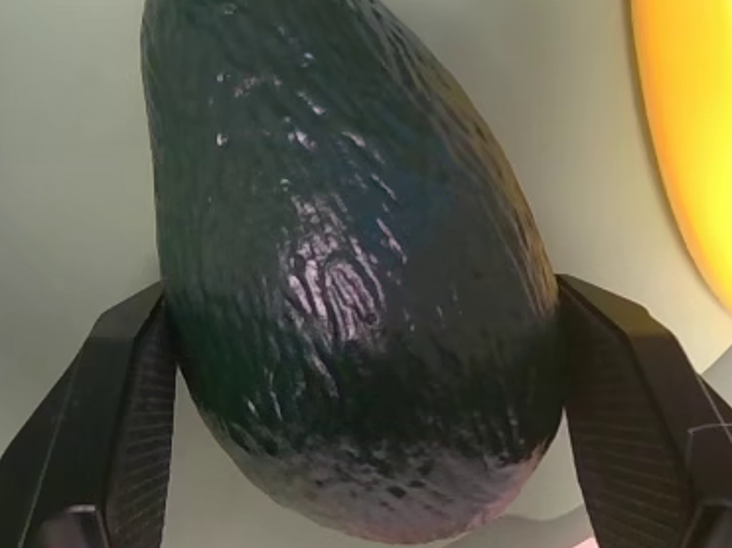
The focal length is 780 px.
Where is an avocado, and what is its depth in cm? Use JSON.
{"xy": [358, 276], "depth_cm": 9.5}
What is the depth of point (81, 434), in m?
0.09
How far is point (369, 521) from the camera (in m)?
0.11
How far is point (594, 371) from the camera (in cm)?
10.9
